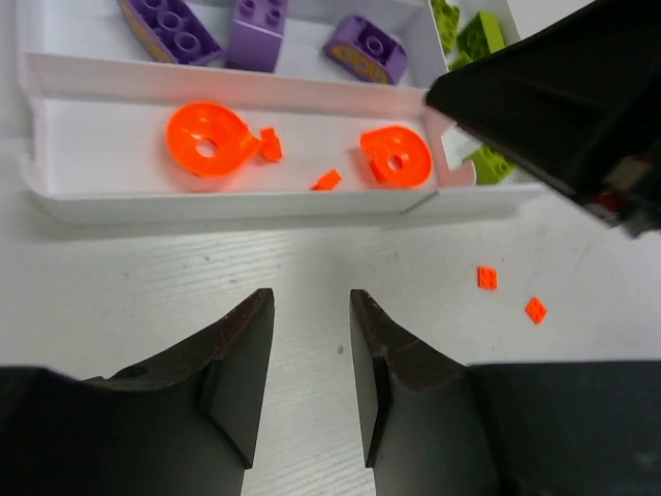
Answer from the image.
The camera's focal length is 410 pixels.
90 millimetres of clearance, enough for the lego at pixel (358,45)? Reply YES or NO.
YES
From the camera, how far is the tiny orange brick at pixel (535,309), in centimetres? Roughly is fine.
32 centimetres
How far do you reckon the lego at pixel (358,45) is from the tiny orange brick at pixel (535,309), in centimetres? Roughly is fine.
25 centimetres
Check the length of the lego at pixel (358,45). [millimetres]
59 millimetres
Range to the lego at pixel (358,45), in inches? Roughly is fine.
12 inches
